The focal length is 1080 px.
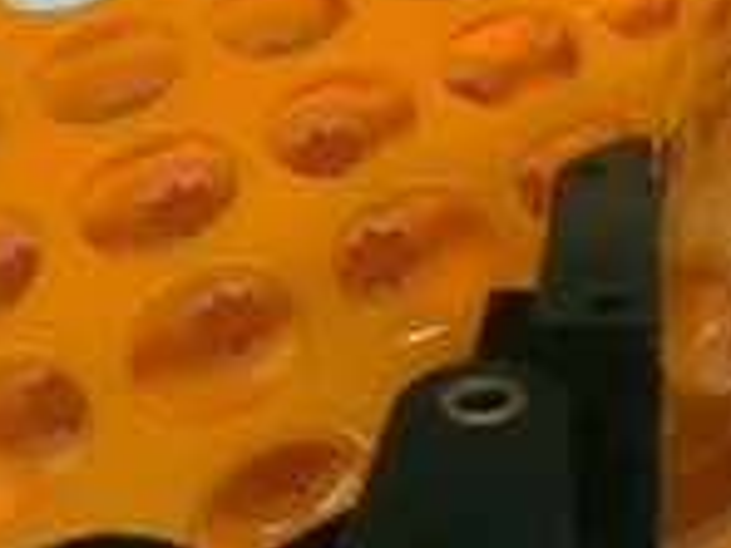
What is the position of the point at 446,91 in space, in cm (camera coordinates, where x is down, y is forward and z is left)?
(-2.3, 13.4, -1.0)

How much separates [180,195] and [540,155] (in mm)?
44

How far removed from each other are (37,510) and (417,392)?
2.13 inches

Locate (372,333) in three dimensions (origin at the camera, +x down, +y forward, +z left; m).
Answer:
(0.006, 0.118, -0.001)

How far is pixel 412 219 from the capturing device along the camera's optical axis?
12.7cm

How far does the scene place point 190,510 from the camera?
0.111 meters

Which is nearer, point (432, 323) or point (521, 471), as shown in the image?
point (521, 471)

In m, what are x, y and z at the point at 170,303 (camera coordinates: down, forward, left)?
(0.003, 0.125, 0.020)

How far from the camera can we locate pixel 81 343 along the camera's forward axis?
12.3 cm

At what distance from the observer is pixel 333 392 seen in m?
0.114

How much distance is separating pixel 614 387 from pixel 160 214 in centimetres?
7.6

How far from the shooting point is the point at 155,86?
14.9 centimetres

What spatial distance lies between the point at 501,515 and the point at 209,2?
0.344 ft

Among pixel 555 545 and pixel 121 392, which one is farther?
pixel 121 392

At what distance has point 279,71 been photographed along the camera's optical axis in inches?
5.54

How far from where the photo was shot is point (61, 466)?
0.123m

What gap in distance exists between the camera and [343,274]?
12.4cm

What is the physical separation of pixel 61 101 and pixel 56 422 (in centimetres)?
4.4

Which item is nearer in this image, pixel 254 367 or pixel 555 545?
pixel 555 545

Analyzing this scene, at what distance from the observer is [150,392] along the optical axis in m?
0.120
